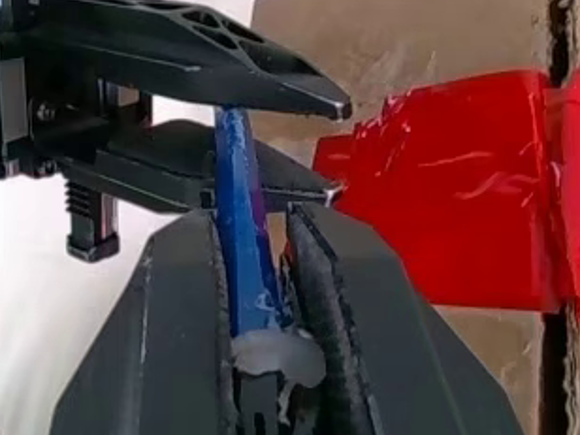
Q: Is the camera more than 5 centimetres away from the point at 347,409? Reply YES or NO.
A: YES.
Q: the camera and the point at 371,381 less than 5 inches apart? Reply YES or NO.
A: YES.
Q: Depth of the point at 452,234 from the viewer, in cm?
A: About 16.0 centimetres.
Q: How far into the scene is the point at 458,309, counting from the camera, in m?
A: Around 0.156 metres.
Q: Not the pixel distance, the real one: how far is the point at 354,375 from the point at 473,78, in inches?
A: About 4.6 inches.
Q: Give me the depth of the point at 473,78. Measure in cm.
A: I'd estimate 16.9 centimetres.
